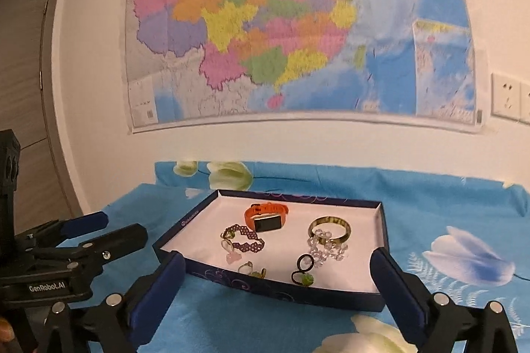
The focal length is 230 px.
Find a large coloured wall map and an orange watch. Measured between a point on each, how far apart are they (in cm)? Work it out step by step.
Large coloured wall map: at (280, 21), depth ≈ 35.7 cm
Orange watch: at (263, 217), depth ≈ 33.4 cm
Difference in the image plane ≈ 36.8 cm
Depth difference = 35.7 - 33.4 = 2.3 cm
Distance = √(difference in the image plane² + depth difference²) = √(36.8² + 2.3²) = 36.9 cm
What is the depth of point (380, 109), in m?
0.374
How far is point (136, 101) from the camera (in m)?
0.565
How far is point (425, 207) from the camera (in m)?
0.370
